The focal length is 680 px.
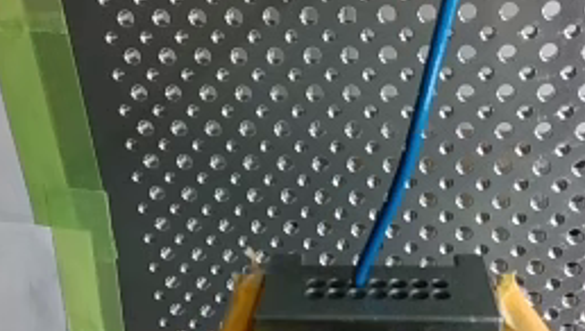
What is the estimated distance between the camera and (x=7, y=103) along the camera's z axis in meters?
0.420

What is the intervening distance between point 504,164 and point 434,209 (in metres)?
0.046

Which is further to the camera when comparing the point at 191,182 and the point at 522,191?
the point at 191,182

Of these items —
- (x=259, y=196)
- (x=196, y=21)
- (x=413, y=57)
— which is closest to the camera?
(x=413, y=57)

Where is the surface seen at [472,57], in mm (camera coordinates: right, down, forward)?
(91, -55, 342)

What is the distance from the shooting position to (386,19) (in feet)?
1.138

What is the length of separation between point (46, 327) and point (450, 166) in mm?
297

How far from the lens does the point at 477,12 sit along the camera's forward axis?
0.332 metres

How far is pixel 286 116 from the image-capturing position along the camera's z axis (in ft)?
1.238

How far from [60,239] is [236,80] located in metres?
0.163

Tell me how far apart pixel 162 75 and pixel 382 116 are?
123 millimetres

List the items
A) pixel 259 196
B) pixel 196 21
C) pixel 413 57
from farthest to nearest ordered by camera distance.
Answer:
pixel 259 196 → pixel 196 21 → pixel 413 57

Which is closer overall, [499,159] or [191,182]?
[499,159]

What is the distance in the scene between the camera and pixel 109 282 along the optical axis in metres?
0.448

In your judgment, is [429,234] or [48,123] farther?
[48,123]

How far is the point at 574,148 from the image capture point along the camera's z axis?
13.46 inches

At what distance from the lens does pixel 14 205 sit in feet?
1.461

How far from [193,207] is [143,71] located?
83 mm

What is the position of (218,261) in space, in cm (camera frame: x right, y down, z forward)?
(-4.5, 5.9, 42.2)

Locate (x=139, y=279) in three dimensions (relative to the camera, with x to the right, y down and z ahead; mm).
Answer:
(-96, 73, 441)

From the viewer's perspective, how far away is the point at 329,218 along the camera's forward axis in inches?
15.45

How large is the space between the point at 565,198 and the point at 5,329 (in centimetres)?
38.2

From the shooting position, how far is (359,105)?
1.196 ft
